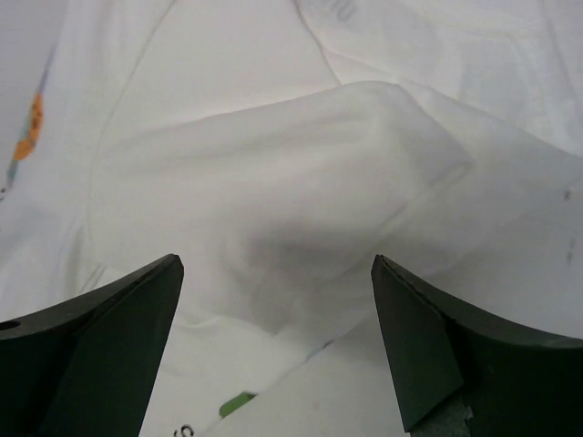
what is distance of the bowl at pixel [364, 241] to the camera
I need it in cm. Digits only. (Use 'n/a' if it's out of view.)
n/a
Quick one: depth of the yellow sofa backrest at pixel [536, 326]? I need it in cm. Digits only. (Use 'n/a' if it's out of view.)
n/a
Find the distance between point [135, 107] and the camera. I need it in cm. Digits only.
24.5
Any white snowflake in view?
No
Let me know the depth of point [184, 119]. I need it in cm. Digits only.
23.4
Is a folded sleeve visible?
Yes
